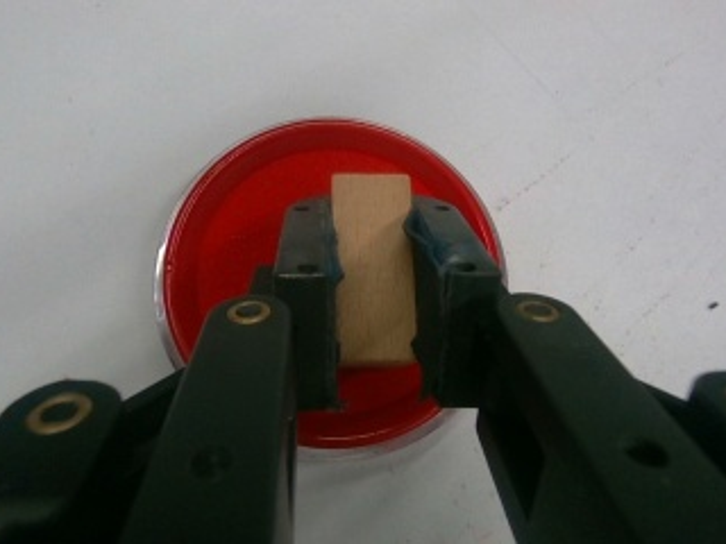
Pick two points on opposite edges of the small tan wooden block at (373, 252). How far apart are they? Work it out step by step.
True size ≈ 3.9 cm
Endpoints: (370, 176), (378, 366)
Apparent size = √((378 − 370)² + (366 − 176)²) = 190 px
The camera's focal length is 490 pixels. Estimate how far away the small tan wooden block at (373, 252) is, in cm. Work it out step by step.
Distance = focal length × true size / apparent size = 490 × 3.9 / 190 = 10.1 cm
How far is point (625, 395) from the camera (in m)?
0.060
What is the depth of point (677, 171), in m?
0.141
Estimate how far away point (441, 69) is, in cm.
14.2
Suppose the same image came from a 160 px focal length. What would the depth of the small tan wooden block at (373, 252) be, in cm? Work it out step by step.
Distance = focal length × true size / apparent size = 160 × 3.9 / 190 = 3.3 cm
